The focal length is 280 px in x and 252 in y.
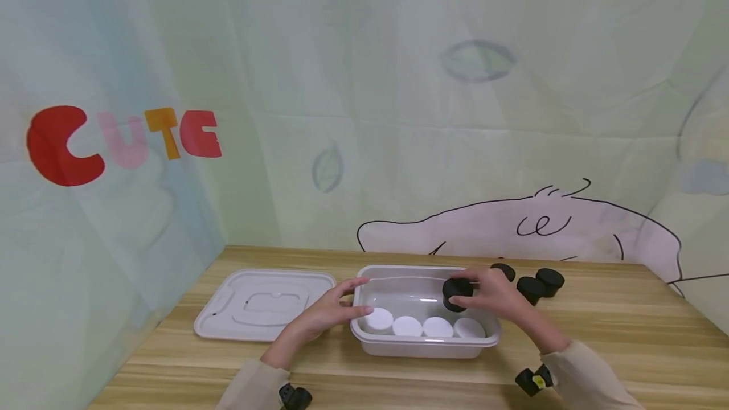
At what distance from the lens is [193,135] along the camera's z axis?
51.7 cm

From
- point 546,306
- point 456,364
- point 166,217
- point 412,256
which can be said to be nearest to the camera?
point 456,364

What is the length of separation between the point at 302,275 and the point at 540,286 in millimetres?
474

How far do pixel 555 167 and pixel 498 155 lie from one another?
11.6 cm

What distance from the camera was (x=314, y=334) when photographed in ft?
1.255

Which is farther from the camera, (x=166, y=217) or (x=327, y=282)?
(x=327, y=282)

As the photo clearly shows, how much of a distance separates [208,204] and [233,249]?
149mm

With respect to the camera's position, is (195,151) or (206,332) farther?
(195,151)

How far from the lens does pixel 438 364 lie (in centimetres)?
42.5

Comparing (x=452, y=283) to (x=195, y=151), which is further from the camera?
(x=195, y=151)

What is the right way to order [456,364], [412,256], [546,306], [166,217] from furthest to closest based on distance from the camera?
[412,256]
[546,306]
[166,217]
[456,364]

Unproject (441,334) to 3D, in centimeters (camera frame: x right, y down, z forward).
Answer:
(10.1, 22.2, 42.9)

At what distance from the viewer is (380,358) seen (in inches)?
17.02

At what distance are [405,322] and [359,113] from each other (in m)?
0.401

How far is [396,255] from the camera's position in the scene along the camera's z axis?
2.174 feet

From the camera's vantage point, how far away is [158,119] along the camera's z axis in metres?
0.444

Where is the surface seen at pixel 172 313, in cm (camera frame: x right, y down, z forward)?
(-35.6, 21.1, 48.8)

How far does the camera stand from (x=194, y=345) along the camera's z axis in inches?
17.58

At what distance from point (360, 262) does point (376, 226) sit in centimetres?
9.8

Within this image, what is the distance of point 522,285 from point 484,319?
0.148 meters

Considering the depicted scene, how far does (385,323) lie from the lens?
442 mm

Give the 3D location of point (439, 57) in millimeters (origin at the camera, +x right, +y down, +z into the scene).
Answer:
(102, -262, 444)

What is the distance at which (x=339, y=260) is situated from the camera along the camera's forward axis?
2.083 ft
